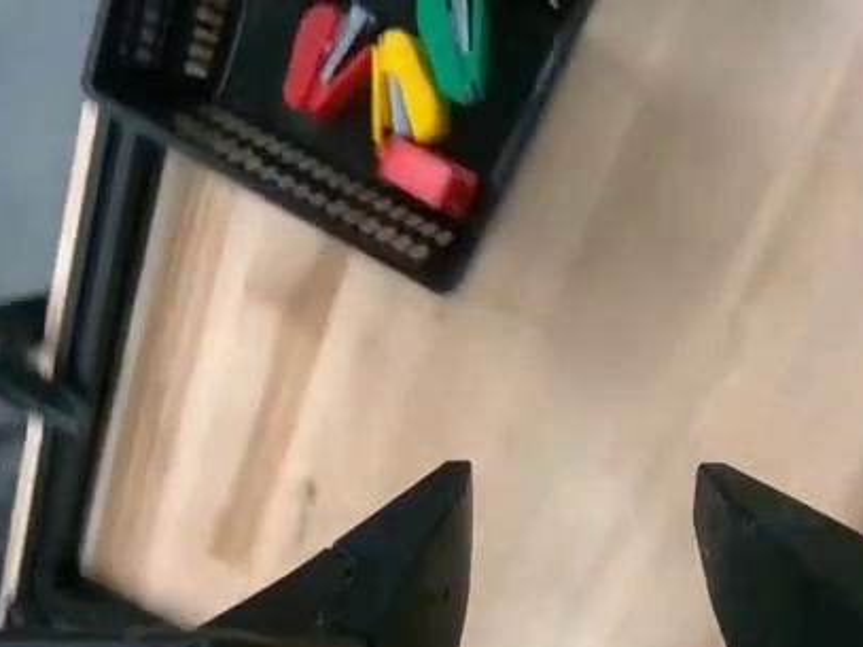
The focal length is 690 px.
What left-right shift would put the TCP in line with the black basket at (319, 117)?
left 3.5 in
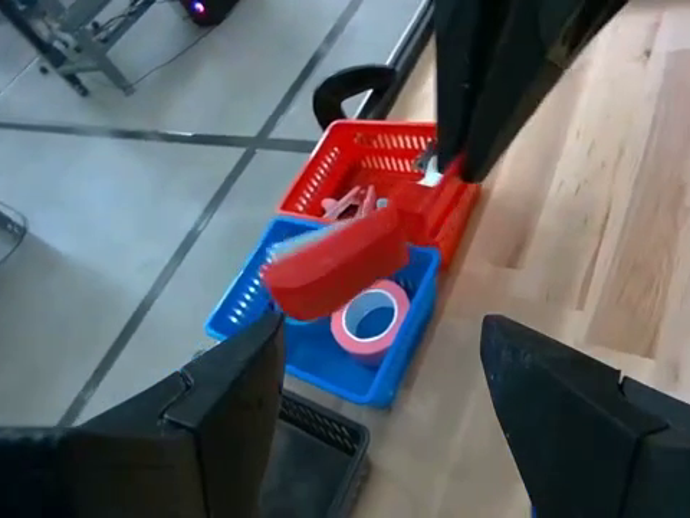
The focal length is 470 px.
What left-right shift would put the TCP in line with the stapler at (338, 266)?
left 0.5 in
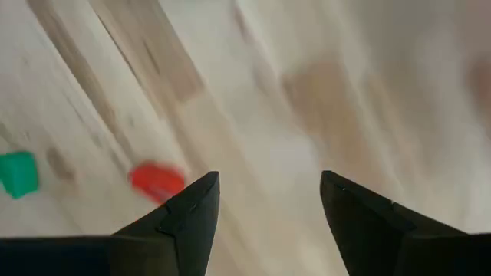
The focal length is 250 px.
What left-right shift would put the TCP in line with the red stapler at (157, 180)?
left 3.0 in
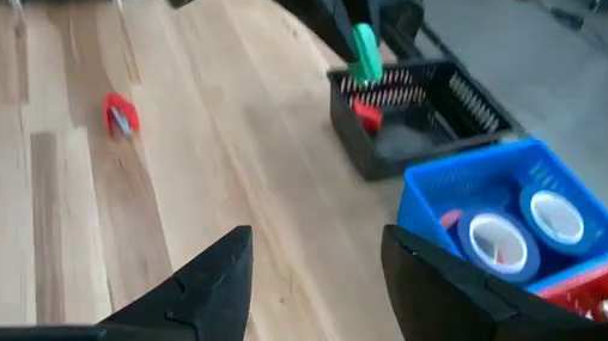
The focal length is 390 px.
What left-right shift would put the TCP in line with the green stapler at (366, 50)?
right 1.6 in
